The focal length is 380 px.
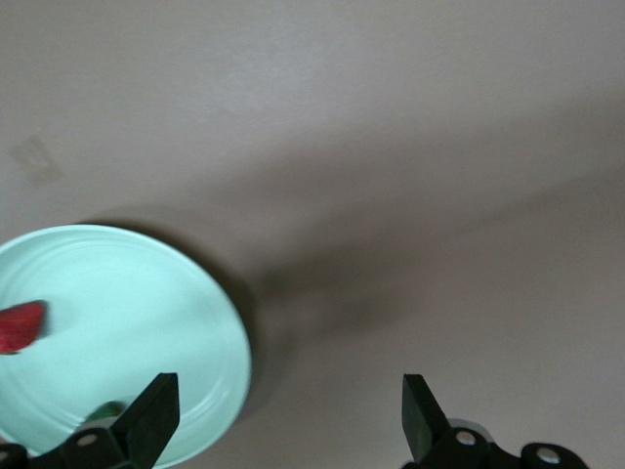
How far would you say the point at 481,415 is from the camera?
1.046 feet

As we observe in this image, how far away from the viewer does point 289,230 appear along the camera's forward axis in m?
0.265

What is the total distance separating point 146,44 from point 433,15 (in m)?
0.176

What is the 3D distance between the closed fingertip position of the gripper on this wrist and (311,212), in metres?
0.127

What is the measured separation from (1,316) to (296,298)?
0.196m

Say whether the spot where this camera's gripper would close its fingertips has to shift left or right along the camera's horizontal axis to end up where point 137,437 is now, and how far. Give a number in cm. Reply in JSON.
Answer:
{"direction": "left", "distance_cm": 4.5}

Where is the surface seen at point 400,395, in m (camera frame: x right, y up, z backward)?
(0.070, -0.128, -0.309)

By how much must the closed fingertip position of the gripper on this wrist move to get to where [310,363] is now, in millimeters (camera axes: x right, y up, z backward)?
(6, -36, -131)

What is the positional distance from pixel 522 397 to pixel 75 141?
390mm

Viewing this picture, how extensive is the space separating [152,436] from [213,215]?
0.157m

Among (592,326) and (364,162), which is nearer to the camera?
(364,162)

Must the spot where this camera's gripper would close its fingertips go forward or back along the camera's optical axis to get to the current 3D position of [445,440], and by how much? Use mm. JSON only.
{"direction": "back", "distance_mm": 59}

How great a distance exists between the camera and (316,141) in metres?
0.250

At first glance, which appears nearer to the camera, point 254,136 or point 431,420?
point 431,420

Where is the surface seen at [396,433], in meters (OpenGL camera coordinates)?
(0.069, -0.165, -0.319)

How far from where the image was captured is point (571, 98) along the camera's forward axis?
9.84 inches

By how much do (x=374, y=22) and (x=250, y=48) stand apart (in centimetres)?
7.8

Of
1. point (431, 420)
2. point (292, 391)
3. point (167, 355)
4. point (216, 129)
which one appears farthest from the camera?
point (292, 391)

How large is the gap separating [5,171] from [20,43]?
0.261 feet

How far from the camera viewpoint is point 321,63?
0.236 m

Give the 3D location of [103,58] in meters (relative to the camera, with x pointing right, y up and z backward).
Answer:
(-0.130, 0.110, -0.229)

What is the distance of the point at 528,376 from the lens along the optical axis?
31.0 centimetres

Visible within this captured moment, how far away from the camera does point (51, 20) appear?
0.222 meters

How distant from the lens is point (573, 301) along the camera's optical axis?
0.293 metres

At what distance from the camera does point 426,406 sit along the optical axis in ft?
0.402

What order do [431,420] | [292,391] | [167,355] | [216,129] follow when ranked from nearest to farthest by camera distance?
[431,420] → [216,129] → [167,355] → [292,391]

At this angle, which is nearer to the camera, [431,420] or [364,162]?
[431,420]
